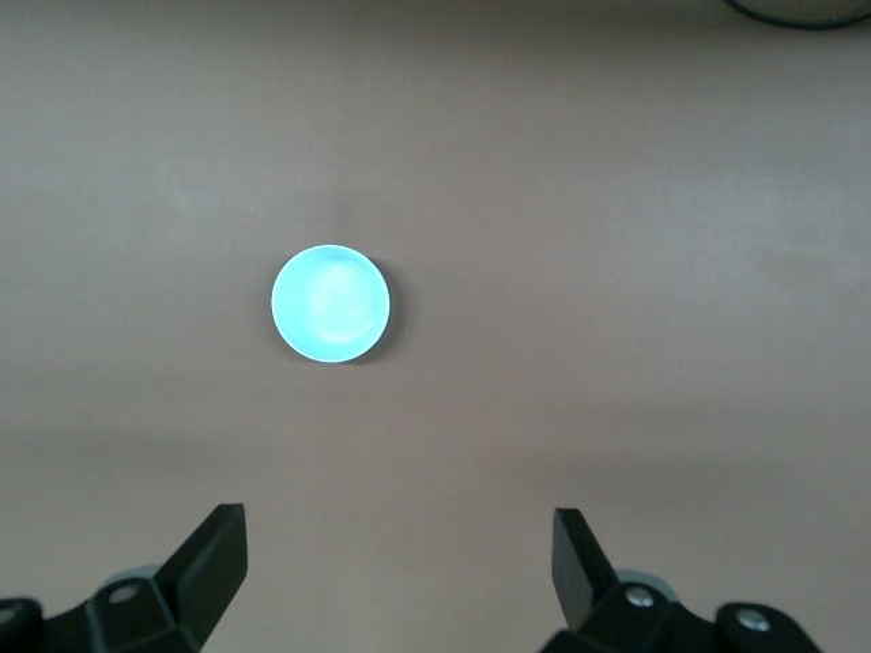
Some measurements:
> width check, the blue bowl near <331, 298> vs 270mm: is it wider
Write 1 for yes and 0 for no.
0
